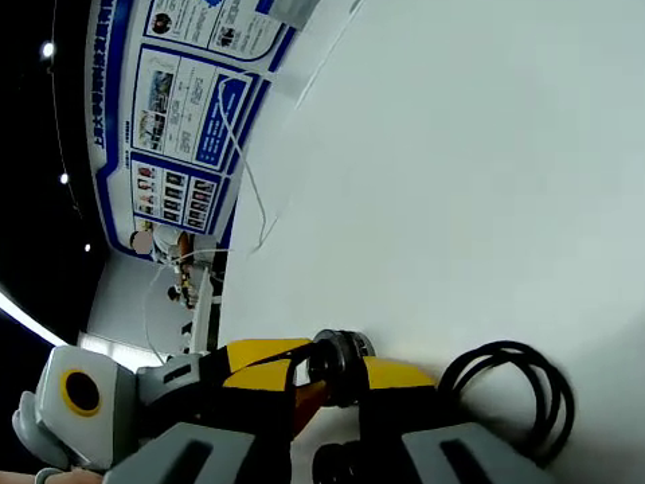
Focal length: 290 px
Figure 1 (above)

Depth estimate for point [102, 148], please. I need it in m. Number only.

2.36

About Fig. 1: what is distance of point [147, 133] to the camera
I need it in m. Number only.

2.29

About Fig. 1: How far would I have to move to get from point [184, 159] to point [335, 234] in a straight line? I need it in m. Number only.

2.92

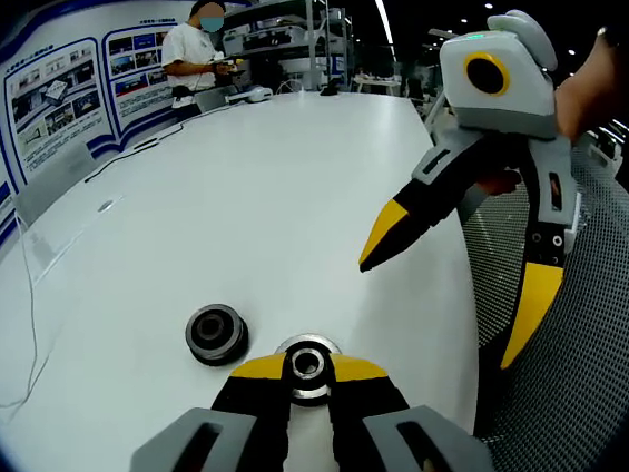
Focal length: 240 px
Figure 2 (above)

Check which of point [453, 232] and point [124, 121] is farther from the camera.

point [124, 121]

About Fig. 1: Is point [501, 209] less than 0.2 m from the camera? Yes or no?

Yes.

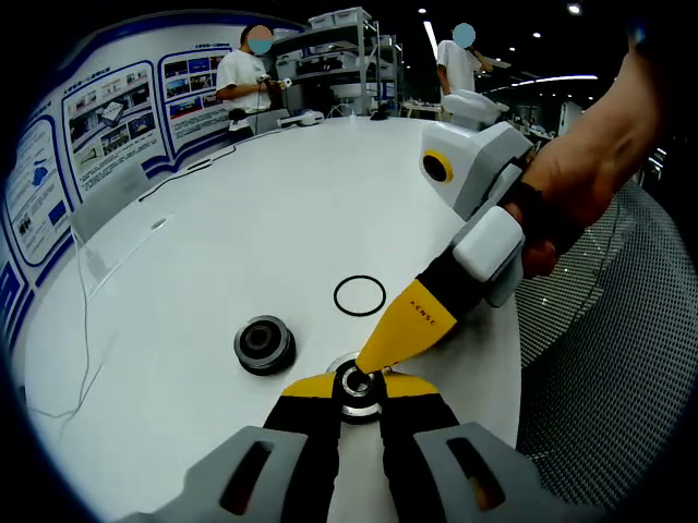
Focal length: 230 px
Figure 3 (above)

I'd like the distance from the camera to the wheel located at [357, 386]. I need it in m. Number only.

0.12

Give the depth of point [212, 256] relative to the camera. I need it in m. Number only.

0.25

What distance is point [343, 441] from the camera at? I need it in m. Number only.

0.11

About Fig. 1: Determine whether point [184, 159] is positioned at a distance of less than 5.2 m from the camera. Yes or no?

Yes.

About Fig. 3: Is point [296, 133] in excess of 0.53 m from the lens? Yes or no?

Yes.

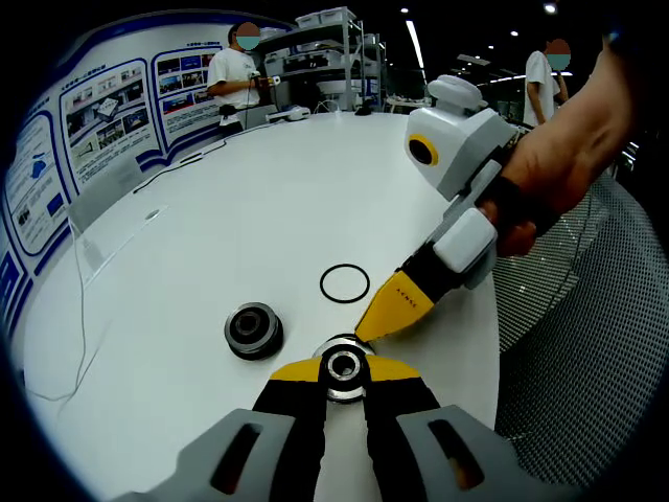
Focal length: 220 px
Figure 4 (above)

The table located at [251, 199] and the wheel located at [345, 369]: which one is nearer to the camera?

wheel

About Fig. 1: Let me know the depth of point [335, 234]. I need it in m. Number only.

0.20

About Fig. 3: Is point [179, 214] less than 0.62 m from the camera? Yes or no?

Yes.

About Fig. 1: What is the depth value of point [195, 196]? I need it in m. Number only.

3.09

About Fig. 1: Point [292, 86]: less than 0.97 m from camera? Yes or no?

Yes.

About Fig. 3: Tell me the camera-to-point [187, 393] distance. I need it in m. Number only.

0.12

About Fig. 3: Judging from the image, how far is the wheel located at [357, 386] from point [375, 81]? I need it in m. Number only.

3.28

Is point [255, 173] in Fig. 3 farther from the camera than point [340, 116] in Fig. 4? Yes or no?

No.

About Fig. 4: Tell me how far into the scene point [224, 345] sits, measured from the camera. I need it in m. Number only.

0.15

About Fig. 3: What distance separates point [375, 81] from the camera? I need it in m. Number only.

2.27

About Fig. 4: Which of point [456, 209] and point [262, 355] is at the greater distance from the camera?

point [262, 355]

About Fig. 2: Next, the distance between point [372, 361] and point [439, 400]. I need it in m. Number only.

0.06

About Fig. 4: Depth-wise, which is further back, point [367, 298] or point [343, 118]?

point [343, 118]

